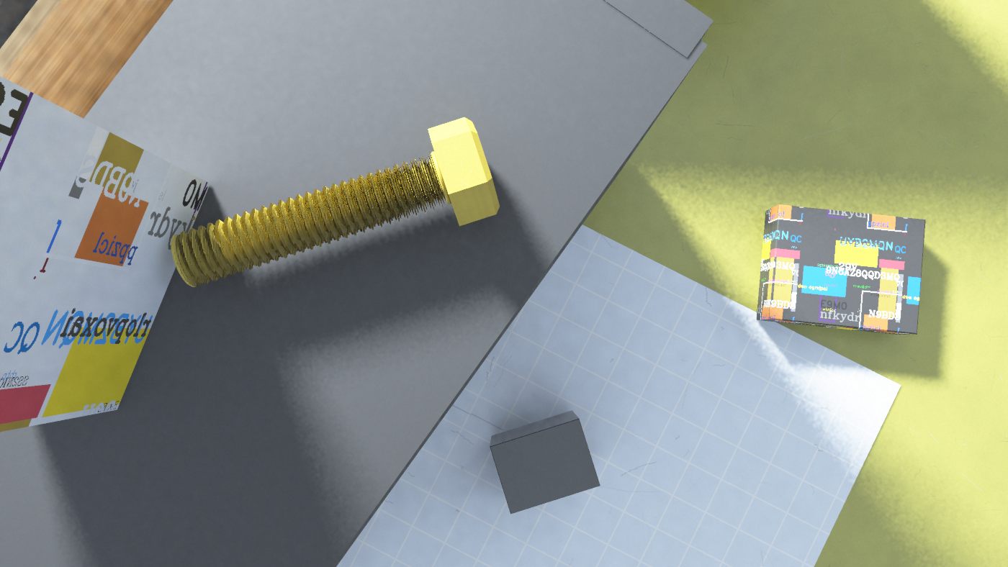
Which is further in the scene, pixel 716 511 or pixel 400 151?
pixel 716 511

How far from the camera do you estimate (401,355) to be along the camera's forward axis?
1.010 ft

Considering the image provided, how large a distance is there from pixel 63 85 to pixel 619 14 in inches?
10.08

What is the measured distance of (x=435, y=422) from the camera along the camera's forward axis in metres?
0.306

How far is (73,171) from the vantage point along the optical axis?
0.223 meters

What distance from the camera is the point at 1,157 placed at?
0.632 ft

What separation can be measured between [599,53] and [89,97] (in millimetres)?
256

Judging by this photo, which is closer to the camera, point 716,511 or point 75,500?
point 75,500

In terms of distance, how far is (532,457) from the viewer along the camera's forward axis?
487 millimetres

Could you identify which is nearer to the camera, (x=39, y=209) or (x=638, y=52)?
(x=39, y=209)

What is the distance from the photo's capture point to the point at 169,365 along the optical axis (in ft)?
1.011

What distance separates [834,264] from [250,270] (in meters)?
0.361

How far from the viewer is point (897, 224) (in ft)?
1.706

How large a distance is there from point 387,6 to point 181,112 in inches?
3.37

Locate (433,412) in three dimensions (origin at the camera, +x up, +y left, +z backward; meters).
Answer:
(-0.047, 0.026, -0.307)

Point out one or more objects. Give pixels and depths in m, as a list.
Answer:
- block (543, 461): 0.487 m
- box (841, 270): 0.518 m

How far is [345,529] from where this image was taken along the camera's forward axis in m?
0.304

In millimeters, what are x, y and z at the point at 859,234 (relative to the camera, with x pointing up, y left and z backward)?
(30, -217, -520)
